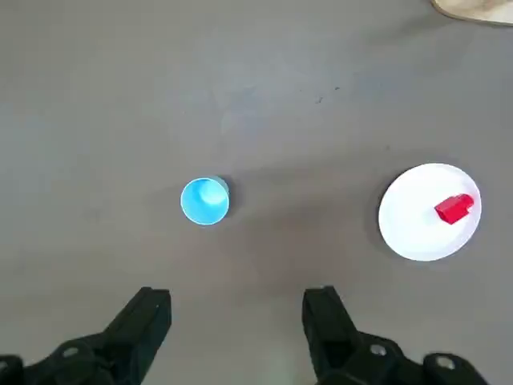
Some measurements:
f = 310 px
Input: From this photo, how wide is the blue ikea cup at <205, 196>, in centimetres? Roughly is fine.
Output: 9 centimetres wide.
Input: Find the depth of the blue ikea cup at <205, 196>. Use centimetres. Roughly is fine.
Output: It's 56 centimetres away.
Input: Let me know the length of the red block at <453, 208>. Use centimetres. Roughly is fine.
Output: I make the red block at <453, 208> about 6 centimetres.
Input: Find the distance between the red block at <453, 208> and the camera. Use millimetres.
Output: I'd estimate 539 millimetres.
